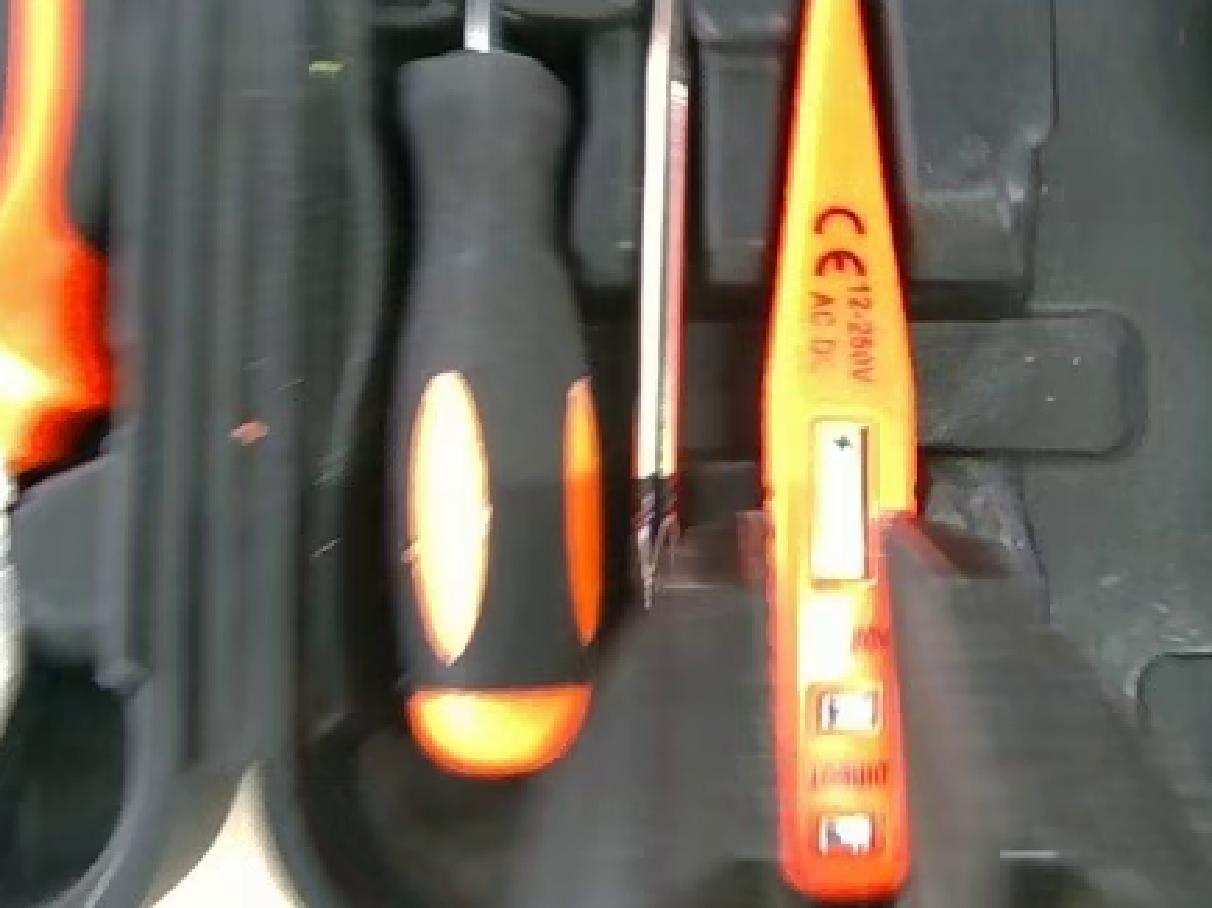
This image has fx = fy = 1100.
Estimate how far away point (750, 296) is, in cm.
13.5
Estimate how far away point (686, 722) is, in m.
0.07
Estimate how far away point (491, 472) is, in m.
0.12
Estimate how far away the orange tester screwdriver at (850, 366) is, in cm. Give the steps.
Actual size ≈ 1.5 cm
Endpoints: (767, 366), (909, 366)
Size in pixels = 909 − 767 = 142 px
Distance from the camera = focal length × actual size / size in pixels = 1100 × 1.5 / 142 = 11.6 cm
